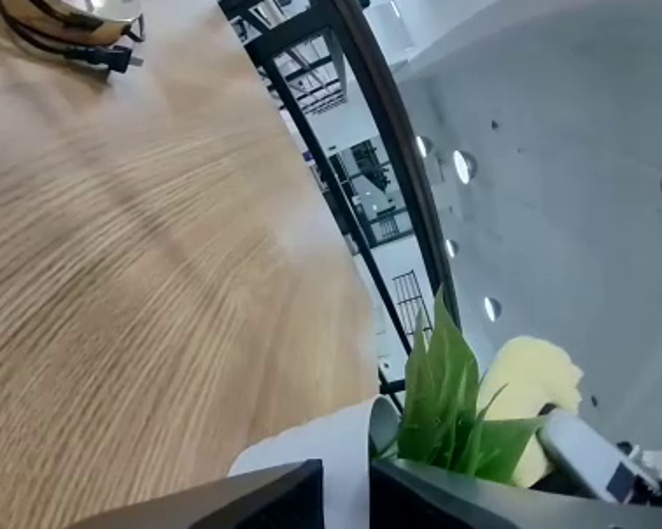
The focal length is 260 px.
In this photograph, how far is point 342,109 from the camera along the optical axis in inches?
249.32

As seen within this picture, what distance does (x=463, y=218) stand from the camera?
647.3cm

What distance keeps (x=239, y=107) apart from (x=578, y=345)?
522.7cm

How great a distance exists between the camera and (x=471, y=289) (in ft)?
21.53

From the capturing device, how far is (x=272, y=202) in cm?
34.2

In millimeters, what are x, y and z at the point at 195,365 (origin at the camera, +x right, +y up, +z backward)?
(-76, -52, -129)

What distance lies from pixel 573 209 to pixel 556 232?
60.8 cm

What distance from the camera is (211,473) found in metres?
0.10

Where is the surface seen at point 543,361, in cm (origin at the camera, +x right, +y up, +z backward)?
(12.0, -4.8, -11.7)

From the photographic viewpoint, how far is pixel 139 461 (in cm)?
7.5

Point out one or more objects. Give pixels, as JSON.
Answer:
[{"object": "green leaves", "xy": [449, 394]}, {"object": "white pot", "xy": [317, 451]}]

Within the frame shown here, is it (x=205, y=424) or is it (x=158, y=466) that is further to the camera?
(x=205, y=424)

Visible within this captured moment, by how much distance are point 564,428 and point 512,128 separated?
15.634ft

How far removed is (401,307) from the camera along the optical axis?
7174mm

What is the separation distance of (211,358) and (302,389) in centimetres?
10.9

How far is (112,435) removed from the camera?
7.2cm

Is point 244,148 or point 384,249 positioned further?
point 384,249

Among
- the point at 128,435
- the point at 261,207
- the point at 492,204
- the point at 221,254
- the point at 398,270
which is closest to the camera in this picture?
the point at 128,435
